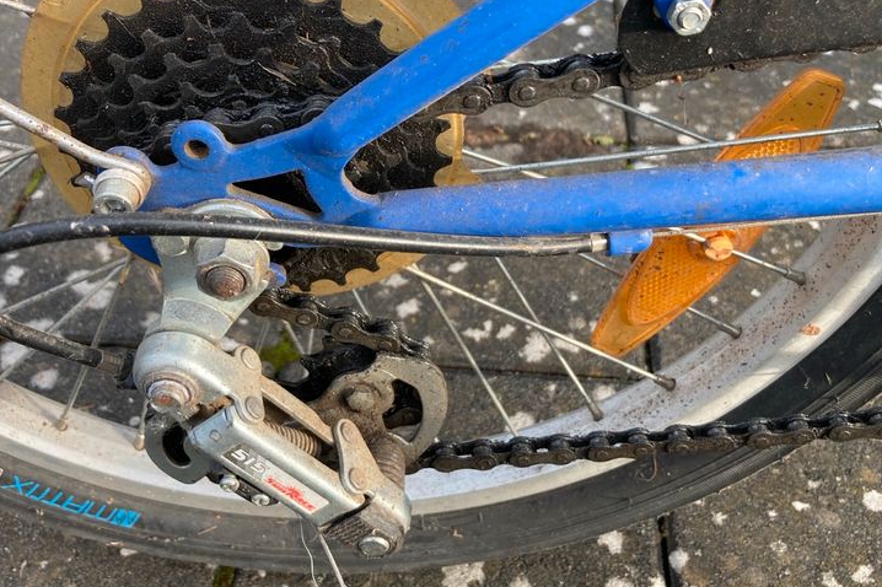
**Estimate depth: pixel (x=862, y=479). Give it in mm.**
542 mm

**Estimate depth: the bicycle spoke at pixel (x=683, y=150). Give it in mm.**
441 mm

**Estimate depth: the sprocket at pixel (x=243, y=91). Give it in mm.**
415 mm

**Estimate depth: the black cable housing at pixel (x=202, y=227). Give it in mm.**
384 mm

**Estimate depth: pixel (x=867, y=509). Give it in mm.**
533 mm

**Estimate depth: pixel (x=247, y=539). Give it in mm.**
508 mm

